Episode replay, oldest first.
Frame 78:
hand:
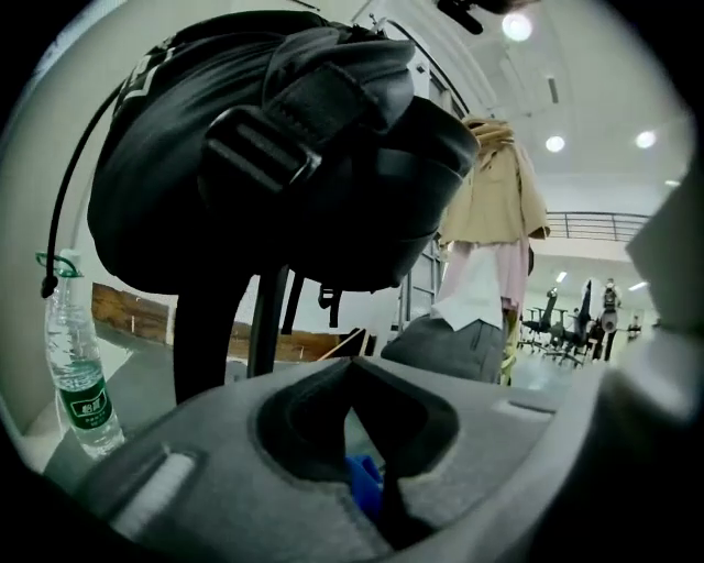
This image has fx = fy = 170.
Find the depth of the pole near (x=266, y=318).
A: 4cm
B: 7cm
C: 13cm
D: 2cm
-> C
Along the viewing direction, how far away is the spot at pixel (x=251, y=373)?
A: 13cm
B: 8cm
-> A
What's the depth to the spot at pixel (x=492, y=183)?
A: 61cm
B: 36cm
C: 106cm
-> A
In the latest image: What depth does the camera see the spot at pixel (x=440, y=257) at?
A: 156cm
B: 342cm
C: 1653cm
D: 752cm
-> A
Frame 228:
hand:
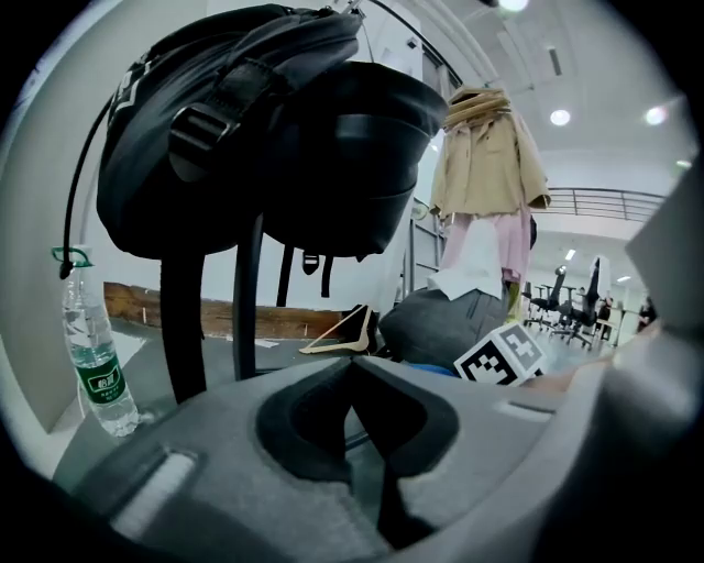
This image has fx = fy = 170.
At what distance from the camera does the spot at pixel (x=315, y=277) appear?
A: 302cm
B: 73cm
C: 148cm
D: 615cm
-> B
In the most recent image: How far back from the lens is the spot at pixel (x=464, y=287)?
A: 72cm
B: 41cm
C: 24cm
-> B
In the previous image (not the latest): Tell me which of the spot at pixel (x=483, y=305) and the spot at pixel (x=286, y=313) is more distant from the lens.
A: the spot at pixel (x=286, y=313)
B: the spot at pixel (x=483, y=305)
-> B
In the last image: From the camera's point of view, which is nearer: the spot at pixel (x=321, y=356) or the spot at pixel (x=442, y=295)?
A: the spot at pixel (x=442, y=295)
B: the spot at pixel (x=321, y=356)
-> A
